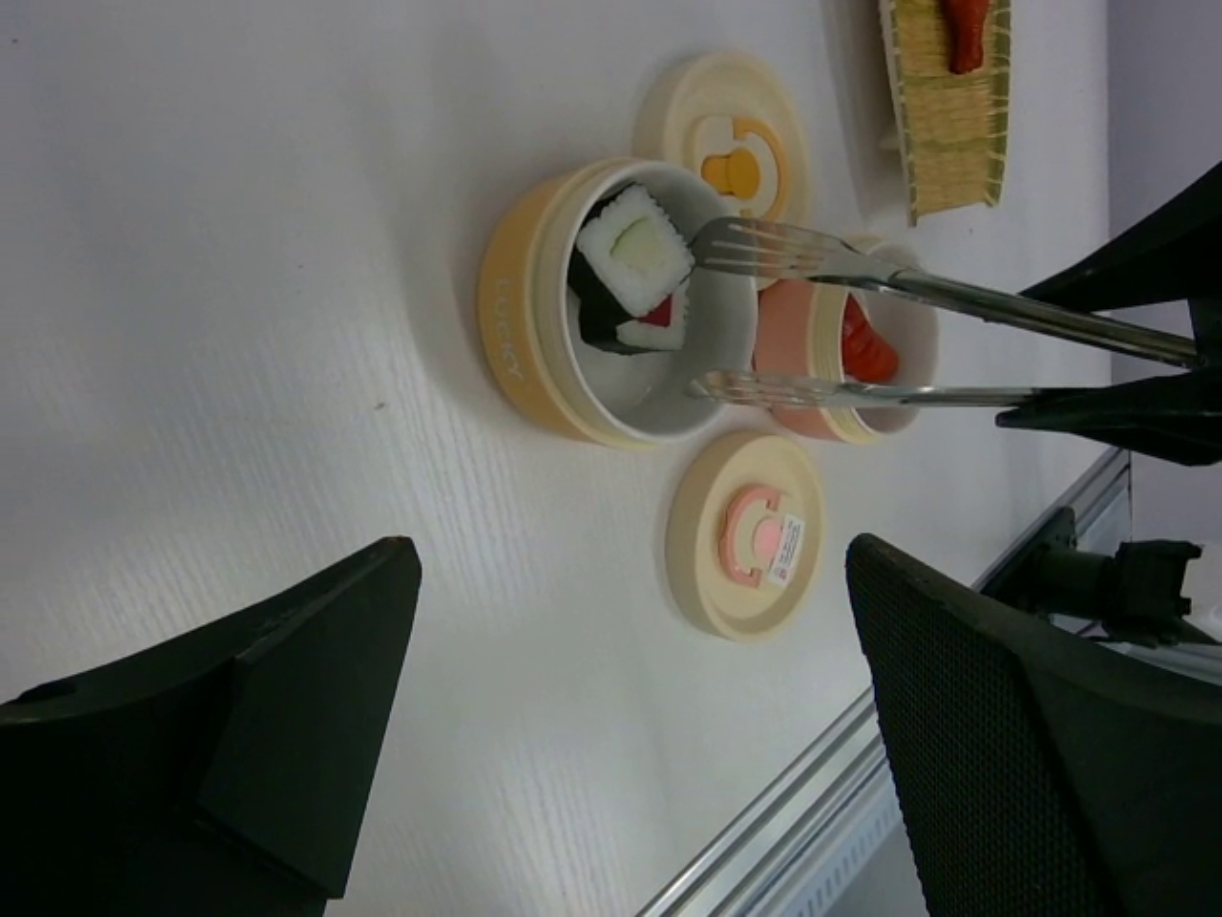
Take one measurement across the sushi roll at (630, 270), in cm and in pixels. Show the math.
Actual size ≈ 6.6 cm
Edges: (619, 352), (642, 186)
Size in the image = √((642 - 619)² + (352 - 186)²) = 168 px
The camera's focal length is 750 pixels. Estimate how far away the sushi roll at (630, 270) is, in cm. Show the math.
Distance = focal length × actual size / size in the image = 750 × 6.6 / 168 = 29.5 cm
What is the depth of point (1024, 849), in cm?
8.2
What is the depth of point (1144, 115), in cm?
76.6
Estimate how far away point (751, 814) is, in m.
0.455
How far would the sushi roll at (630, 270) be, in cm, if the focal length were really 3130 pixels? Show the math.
Distance = focal length × actual size / size in the image = 3130 × 6.6 / 168 = 123.0 cm
